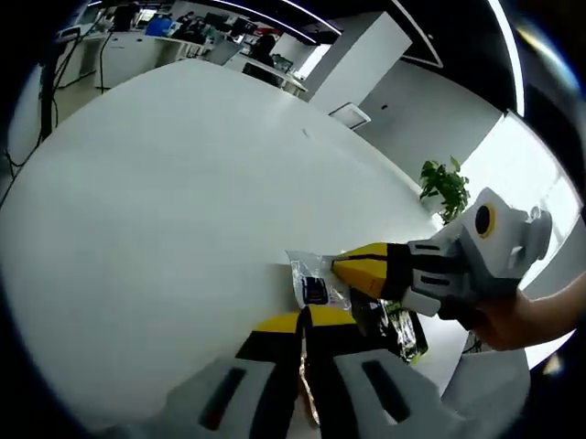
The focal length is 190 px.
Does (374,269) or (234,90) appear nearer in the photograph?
(374,269)

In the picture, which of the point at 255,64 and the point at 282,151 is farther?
the point at 255,64

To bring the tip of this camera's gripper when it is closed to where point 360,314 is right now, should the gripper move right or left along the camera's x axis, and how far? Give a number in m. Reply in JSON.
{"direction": "right", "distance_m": 0.062}

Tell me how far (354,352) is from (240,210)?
14.3 cm

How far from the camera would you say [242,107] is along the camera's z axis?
13.66 inches

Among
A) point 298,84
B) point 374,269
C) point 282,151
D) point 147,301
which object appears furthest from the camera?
point 298,84

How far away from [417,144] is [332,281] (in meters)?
2.959

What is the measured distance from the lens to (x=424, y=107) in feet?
7.022

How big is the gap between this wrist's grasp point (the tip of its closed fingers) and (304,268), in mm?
28

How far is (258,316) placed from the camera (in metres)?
0.115

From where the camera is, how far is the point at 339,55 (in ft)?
6.371

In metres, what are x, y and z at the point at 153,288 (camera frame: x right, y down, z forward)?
(-0.085, 0.041, 0.086)

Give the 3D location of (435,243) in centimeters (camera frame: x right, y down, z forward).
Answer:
(13.5, 2.4, 15.3)

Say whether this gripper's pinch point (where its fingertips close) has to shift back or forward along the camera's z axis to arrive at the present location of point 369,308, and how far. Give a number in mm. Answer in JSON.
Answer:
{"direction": "forward", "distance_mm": 44}

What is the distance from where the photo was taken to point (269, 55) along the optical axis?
2513 millimetres

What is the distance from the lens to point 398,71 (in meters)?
2.438

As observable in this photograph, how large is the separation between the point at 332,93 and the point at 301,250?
9.402 feet

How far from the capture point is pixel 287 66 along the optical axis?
8.992 ft

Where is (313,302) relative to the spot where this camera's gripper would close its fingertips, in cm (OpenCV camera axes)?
(1.4, 1.0, 0.6)

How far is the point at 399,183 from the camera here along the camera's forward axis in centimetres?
82.9

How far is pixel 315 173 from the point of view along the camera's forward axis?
31.0 cm

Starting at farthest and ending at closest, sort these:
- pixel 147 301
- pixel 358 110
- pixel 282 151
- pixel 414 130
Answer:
1. pixel 414 130
2. pixel 358 110
3. pixel 282 151
4. pixel 147 301

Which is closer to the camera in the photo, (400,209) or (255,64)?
(400,209)

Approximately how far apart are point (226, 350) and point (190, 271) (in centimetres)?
5.5

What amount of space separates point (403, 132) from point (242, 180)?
3112 millimetres

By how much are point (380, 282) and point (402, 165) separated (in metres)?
2.891

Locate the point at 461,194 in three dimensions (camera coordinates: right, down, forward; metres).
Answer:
(0.868, -0.130, 0.744)
